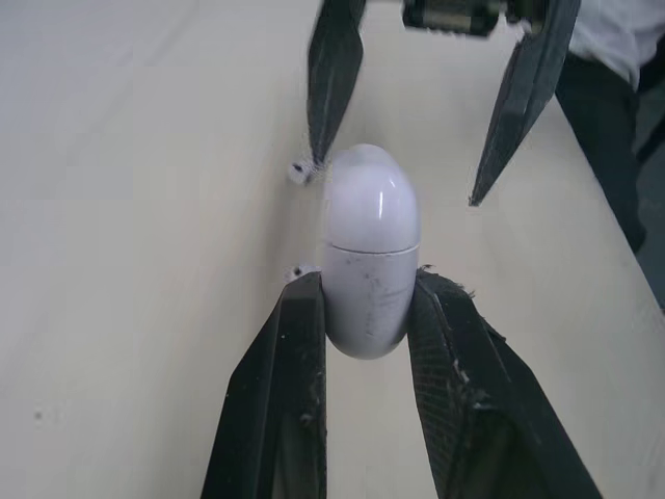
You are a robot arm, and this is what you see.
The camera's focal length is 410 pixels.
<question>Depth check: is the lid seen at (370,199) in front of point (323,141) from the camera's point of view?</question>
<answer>Yes.</answer>
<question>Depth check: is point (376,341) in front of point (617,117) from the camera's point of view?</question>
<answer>Yes.</answer>
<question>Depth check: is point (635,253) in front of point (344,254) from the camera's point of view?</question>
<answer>No.</answer>
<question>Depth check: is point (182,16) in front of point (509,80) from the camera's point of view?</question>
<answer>No.</answer>
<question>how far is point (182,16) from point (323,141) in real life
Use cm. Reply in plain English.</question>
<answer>The distance is about 40.2 centimeters.</answer>
